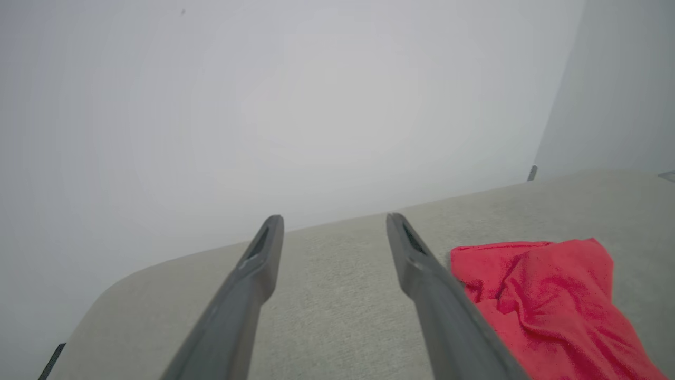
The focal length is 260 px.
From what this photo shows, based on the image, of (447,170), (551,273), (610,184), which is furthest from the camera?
(447,170)

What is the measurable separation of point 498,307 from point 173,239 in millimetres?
591

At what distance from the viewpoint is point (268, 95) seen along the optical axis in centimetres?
45.2

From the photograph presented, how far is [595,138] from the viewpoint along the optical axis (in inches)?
27.67

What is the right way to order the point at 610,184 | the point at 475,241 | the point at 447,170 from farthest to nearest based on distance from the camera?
the point at 447,170 → the point at 610,184 → the point at 475,241

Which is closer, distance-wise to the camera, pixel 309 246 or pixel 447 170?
pixel 309 246

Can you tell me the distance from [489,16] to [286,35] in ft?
1.294

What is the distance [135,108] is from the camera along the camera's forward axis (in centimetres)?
41.2

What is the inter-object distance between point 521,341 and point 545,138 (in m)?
0.677

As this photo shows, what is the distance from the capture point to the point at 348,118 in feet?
1.670

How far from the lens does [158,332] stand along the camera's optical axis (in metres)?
0.308

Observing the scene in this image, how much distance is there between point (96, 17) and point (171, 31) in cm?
9.8

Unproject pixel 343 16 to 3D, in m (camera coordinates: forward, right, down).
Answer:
(0.423, 0.013, -0.271)

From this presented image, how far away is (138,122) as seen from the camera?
423 millimetres

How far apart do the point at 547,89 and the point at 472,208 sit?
43.6 cm

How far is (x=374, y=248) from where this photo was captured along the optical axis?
0.378 metres

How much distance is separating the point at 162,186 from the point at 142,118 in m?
0.131

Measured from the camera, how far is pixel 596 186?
17.36 inches

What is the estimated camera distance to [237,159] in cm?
49.4

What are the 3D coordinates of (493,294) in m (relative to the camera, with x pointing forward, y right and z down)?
(0.277, 0.173, 0.125)

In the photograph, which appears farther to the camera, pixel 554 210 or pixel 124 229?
pixel 124 229

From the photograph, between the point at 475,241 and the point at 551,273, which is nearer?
the point at 551,273

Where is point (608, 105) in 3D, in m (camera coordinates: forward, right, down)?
(0.658, 0.740, -0.203)
